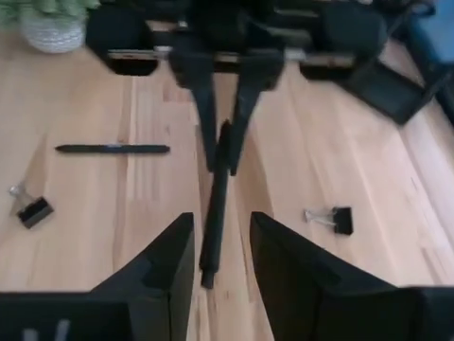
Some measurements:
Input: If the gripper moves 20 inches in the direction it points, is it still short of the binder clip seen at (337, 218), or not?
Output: nope
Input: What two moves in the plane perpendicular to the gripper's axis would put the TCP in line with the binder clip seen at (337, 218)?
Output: 158 millimeters to the right, 127 millimeters down
